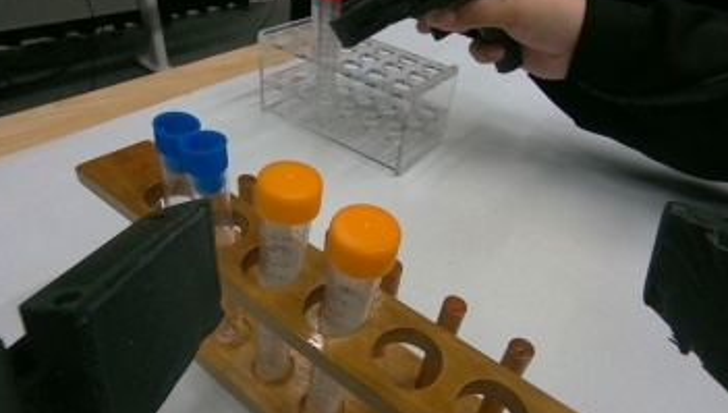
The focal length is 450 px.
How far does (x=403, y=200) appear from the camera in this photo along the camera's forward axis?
0.345 meters

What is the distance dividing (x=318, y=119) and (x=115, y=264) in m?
0.351

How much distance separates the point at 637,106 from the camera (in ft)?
1.070

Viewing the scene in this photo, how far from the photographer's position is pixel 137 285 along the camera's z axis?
0.214 ft

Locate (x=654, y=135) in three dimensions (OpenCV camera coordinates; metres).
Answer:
(0.228, -0.055, 0.338)

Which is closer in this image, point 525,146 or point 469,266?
point 469,266

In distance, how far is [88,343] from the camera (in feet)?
0.188

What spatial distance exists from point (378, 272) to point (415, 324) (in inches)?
1.37

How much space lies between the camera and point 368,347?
145 mm

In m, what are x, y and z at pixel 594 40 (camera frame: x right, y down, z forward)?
(0.165, -0.119, 0.312)

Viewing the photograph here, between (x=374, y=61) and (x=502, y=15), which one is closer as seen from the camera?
(x=502, y=15)

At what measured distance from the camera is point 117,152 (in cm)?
21.4

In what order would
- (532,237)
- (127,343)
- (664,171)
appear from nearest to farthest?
(127,343) → (532,237) → (664,171)

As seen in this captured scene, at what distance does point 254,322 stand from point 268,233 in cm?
9.9

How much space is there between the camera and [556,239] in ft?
1.064

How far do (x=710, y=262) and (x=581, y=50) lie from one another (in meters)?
0.296

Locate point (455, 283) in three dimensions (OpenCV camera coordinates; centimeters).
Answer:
(5.8, 4.9, 28.3)

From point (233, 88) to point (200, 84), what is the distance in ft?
0.218

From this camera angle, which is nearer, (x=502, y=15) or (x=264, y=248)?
(x=264, y=248)

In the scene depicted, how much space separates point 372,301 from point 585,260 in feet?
0.737

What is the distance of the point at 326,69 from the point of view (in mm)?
366

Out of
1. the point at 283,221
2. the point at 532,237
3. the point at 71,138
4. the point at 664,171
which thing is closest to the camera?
the point at 283,221

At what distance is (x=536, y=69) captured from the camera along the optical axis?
34.7 cm
